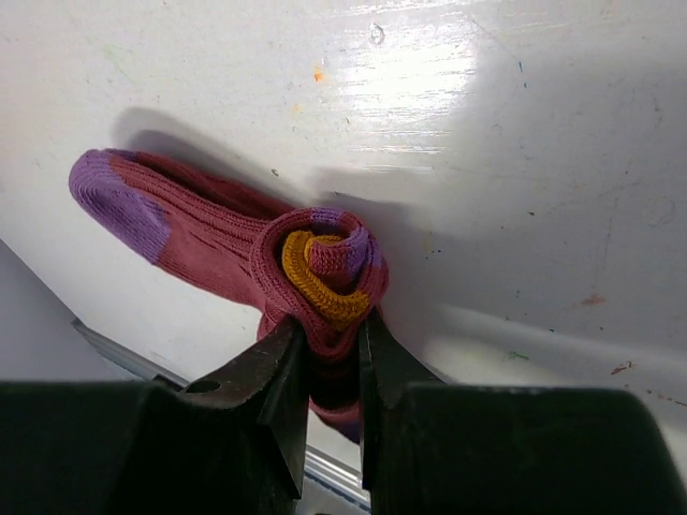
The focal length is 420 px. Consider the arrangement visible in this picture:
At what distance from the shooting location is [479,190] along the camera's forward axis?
0.350 feet

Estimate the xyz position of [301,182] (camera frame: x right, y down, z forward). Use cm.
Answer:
(-1.7, -2.4, 14.1)

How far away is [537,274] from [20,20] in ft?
0.688

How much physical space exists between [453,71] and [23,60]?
0.196 meters

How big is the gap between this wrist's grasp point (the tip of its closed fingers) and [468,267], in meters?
0.048

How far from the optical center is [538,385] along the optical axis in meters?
0.146

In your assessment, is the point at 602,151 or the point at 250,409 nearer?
the point at 250,409

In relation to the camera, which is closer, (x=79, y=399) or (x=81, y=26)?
(x=79, y=399)

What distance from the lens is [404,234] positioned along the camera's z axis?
0.432ft

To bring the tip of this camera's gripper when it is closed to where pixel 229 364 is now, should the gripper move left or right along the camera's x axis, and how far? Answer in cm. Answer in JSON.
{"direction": "left", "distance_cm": 2.0}

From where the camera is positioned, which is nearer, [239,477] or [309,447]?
[239,477]

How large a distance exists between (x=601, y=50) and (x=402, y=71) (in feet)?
0.132

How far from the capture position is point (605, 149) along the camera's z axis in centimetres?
8.5

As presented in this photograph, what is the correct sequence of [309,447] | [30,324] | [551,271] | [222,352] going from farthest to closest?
1. [30,324]
2. [309,447]
3. [222,352]
4. [551,271]

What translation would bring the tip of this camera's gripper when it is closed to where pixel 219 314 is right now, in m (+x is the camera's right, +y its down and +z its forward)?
(-0.079, 0.019, 0.118)

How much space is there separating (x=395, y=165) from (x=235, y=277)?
0.305 feet

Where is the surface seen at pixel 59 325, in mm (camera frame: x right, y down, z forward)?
(-418, 101, 597)

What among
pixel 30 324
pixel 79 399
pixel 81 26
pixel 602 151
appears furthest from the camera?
pixel 30 324

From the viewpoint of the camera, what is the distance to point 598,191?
0.299 feet

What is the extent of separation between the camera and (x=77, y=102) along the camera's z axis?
0.600 ft

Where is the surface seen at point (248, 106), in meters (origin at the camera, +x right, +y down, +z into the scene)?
(-0.032, -0.046, 0.130)

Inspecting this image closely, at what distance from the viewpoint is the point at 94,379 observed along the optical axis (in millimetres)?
683

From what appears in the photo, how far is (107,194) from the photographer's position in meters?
0.179

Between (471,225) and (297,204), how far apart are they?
0.063 meters

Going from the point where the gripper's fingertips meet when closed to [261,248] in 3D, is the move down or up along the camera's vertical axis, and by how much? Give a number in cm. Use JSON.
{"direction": "up", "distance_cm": 2.1}

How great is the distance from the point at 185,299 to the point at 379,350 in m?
0.224

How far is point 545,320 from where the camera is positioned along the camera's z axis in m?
0.124
